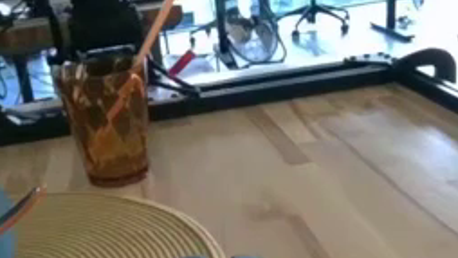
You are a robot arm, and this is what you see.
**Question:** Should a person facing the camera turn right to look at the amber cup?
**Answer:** yes

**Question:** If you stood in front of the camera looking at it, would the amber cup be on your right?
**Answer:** yes

